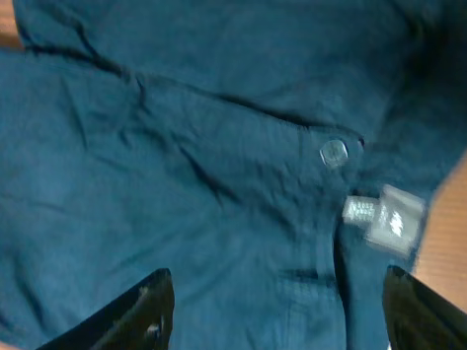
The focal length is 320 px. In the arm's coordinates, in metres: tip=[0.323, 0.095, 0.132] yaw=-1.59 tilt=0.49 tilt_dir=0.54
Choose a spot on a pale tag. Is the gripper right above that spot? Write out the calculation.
Pale tag: at (385, 217)
Spot straight below the gripper: (329, 222)
Error right in the image ≈ 0.038 m
Error up in the image ≈ 0.006 m
Image right, in the arm's axes = (cos(yaw), sin(yaw)) = (cos(-1.59), sin(-1.59)) = (-0.019, -1.000)
Image up, in the arm's axes = (-sin(yaw), cos(yaw)) = (1.000, -0.019)
Move = error right * image right + error up * image up = 0.038 * (-0.019, -1.000) + 0.006 * (1.000, -0.019) = (0.005, -0.038) m
Target = tip + move = (0.323, 0.095) + (0.005, -0.038) = (0.328, 0.057) m
Distance to move = sqrt(0.005^2 + (-0.038)^2) = 0.038 m
Lined up (within 0.02 m)? 0.038 >= 0.02, so no
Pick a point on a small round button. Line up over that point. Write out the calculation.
Small round button: at (333, 152)
Spot straight below the gripper: (329, 222)
Error right in the image ≈ 0.002 m
Error up in the image ≈ 0.050 m
Image right, in the arm's axes = (cos(yaw), sin(yaw)) = (cos(-1.59), sin(-1.59)) = (-0.019, -1.000)
Image up, in the arm's axes = (-sin(yaw), cos(yaw)) = (1.000, -0.019)
Move = error right * image right + error up * image up = 0.002 * (-0.019, -1.000) + 0.050 * (1.000, -0.019) = (0.050, -0.003) m
Target = tip + move = (0.323, 0.095) + (0.050, -0.003) = (0.373, 0.092) m
Distance to move = sqrt(0.050^2 + (-0.003)^2) = 0.050 m
Lined up before the move (within 0.02 m)? 0.050 >= 0.02, so no
